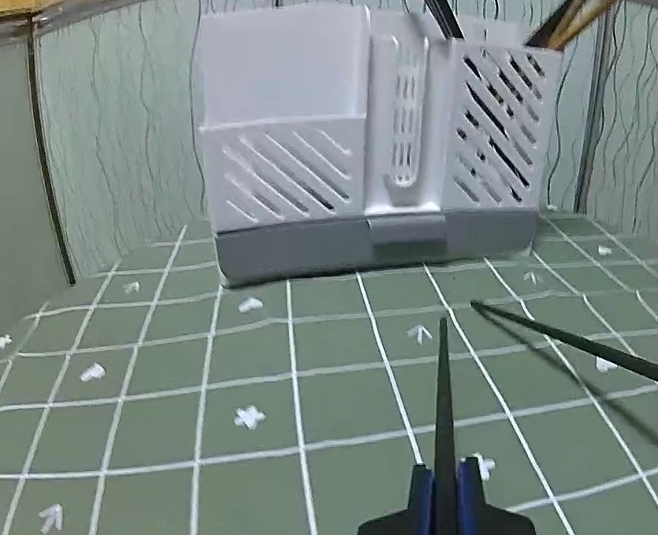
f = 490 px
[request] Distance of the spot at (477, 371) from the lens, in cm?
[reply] It's roughly 23.6 cm from the lens.
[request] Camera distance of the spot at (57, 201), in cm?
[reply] Estimated at 79.1 cm.
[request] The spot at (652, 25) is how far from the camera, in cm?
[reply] About 51.1 cm from the camera.
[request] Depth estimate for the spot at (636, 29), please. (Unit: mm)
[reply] 520 mm from the camera.
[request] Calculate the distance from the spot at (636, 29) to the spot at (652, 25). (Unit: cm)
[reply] About 2.7 cm, straight-line.
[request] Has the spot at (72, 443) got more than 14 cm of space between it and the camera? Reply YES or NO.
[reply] YES
